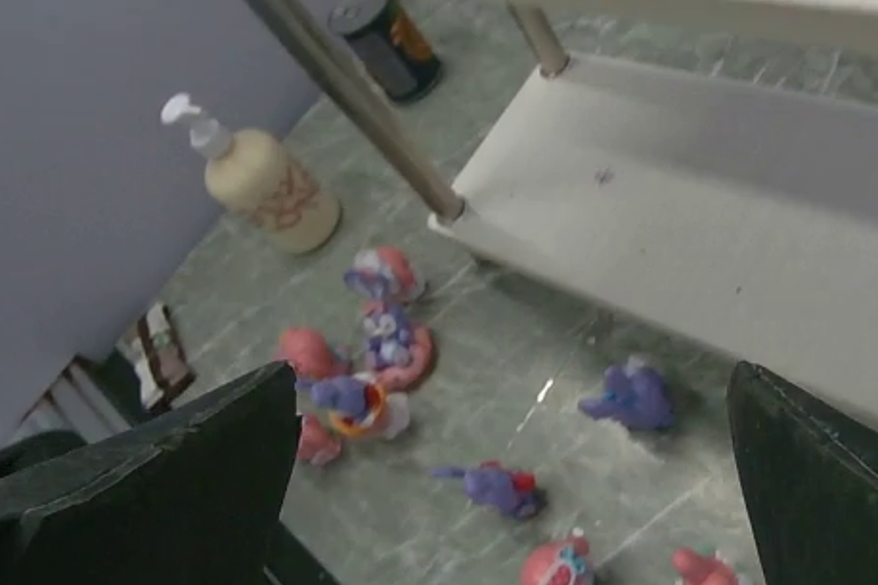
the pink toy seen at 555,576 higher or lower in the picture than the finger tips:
Lower.
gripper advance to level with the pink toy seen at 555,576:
70 mm.
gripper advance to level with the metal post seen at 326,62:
328 mm.
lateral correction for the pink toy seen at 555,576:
Right 15 mm.
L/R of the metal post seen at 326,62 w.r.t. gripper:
Left.
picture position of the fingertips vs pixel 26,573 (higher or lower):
Higher.
